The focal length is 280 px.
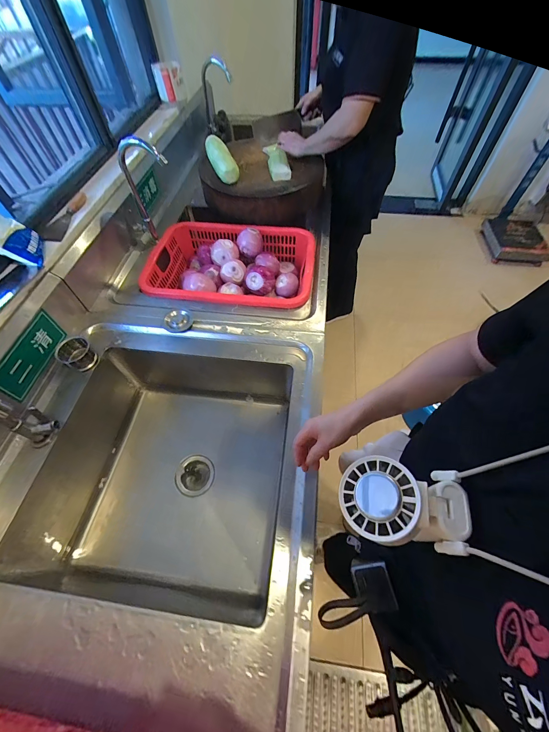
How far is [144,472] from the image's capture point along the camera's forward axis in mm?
785

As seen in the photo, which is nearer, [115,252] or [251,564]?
[251,564]

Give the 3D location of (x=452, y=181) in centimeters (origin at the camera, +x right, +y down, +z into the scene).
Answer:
(126.4, -130.8, 201.5)

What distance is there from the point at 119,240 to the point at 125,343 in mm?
380

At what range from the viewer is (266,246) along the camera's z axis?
3.309 ft

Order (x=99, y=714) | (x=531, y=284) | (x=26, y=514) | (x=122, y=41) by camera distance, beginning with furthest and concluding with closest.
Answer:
(x=531, y=284) > (x=122, y=41) > (x=26, y=514) > (x=99, y=714)

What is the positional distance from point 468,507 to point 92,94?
4.133ft

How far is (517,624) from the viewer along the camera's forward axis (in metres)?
0.173

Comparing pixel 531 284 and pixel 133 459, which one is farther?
pixel 531 284

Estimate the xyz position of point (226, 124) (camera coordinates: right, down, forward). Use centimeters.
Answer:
(-21.6, -109.4, 128.9)

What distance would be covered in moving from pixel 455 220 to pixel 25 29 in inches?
98.81

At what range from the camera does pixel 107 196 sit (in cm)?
80.4

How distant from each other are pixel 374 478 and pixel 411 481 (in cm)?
2.9

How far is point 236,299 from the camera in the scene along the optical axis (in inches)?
31.82

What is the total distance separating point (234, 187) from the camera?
941 mm

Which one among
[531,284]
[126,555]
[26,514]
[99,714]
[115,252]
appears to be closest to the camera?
[99,714]

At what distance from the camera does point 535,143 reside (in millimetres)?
1872

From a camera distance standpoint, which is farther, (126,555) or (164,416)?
(164,416)

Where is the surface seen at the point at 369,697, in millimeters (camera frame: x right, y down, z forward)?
(306, 1070, 919)

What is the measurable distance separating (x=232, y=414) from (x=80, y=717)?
60.7 centimetres

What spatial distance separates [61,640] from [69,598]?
0.169 ft

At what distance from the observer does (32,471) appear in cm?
59.1

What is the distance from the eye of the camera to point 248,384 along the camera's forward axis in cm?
84.5
